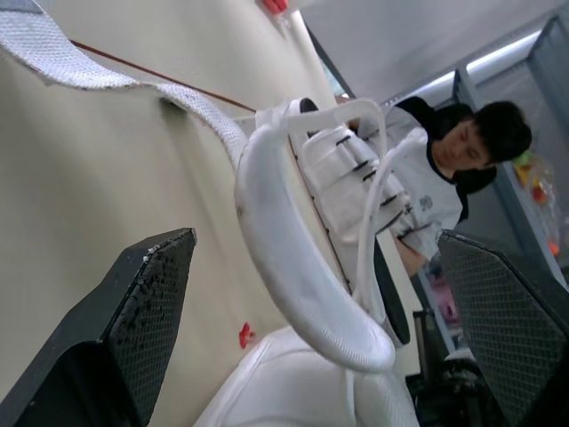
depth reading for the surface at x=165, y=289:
7.7 centimeters
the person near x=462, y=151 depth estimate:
105.8 centimeters
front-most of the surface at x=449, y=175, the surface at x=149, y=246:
the surface at x=149, y=246
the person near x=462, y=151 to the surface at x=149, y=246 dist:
115.3 centimeters
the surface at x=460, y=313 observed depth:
9.0 centimeters
